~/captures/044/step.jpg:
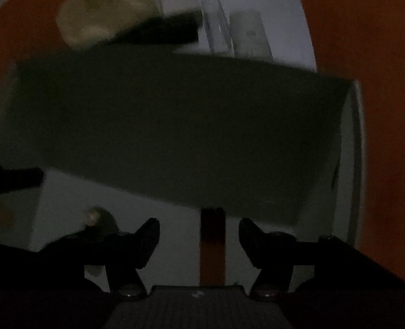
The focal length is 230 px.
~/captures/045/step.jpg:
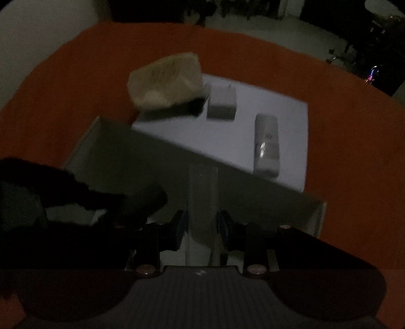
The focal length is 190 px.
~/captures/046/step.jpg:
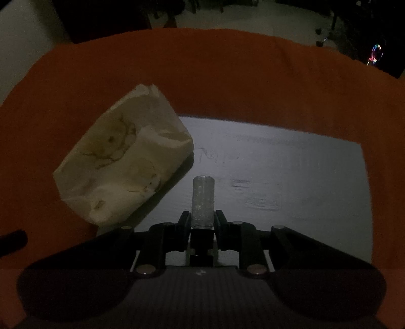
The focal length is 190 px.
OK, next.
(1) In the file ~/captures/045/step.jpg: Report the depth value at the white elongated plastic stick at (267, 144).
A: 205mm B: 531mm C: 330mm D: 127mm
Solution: C
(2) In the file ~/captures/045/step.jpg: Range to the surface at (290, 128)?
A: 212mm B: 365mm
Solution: B
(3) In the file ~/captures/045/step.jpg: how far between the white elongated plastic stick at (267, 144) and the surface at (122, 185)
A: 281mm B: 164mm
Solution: A
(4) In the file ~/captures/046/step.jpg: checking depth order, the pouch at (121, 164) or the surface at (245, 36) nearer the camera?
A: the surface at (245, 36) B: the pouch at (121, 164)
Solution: B
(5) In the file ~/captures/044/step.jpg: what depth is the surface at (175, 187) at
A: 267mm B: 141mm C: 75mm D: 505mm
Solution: A
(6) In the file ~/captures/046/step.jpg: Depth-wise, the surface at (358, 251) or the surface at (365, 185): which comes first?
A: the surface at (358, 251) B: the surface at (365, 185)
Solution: A
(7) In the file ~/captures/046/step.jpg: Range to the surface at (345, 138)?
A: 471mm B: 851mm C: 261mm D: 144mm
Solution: C
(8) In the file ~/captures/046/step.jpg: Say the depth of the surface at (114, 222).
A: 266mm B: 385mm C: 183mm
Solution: C
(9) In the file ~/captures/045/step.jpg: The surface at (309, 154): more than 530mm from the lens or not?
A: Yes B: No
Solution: B
